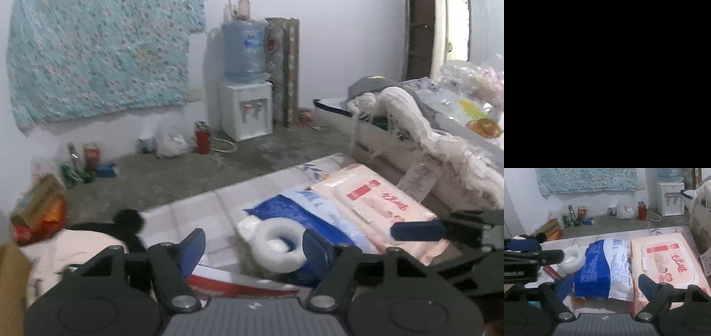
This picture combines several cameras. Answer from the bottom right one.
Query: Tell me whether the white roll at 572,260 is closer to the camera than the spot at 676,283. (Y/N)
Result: N.
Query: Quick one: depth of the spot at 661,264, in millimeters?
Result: It's 215 mm away.
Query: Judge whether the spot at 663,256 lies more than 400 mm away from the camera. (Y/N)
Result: N.
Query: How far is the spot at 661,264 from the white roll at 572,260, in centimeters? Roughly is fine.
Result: Roughly 14 cm in a straight line.
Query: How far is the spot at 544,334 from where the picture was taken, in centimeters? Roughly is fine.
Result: 4 cm, roughly.
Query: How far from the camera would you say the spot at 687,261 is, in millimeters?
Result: It's about 204 mm away.
